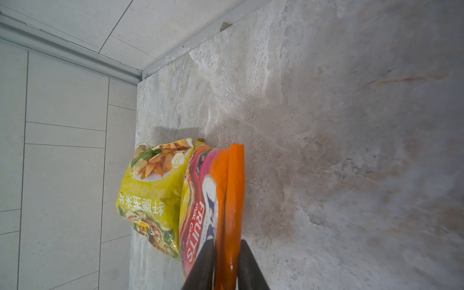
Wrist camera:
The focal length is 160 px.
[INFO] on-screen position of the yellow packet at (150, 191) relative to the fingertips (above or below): above
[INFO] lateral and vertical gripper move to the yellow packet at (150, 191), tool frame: 7.6 cm left, then 2.0 cm down
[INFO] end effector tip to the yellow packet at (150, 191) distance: 10.5 cm
